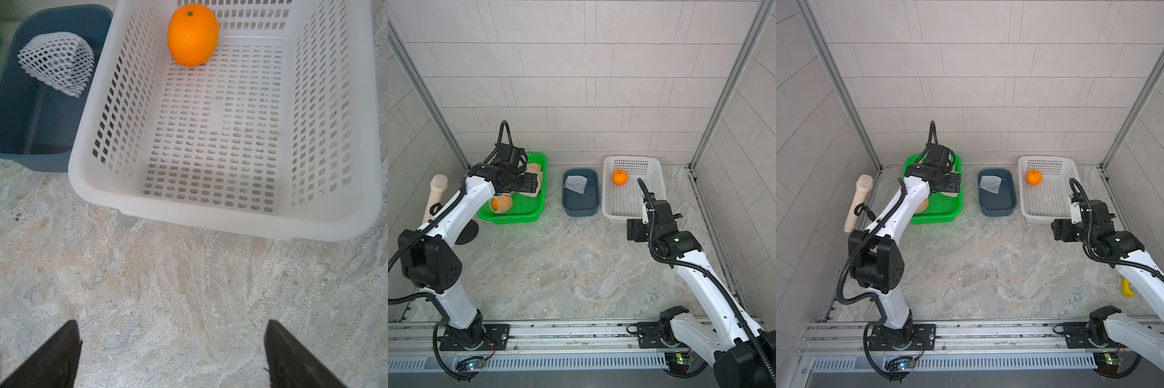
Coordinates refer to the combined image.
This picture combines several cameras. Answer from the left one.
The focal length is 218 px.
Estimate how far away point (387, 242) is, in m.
0.25
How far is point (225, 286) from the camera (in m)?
0.26
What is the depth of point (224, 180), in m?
0.29
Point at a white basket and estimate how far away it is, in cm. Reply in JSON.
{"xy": [238, 217], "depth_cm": 17.7}
